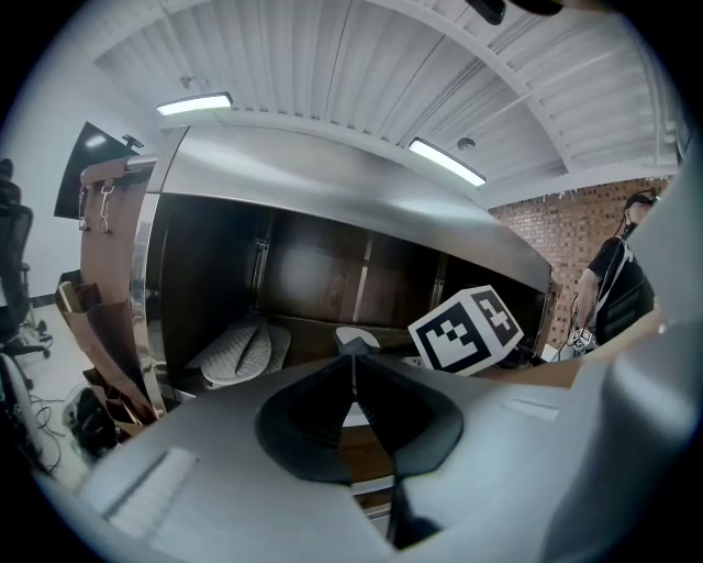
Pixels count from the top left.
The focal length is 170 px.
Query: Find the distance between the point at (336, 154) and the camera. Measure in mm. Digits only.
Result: 127
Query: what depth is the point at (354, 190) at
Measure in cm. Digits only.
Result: 13.5
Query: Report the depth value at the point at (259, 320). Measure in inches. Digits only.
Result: 15.8
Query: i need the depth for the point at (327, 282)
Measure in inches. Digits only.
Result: 22.3
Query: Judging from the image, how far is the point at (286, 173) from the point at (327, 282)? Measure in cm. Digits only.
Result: 45.7
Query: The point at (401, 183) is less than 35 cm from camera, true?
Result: yes
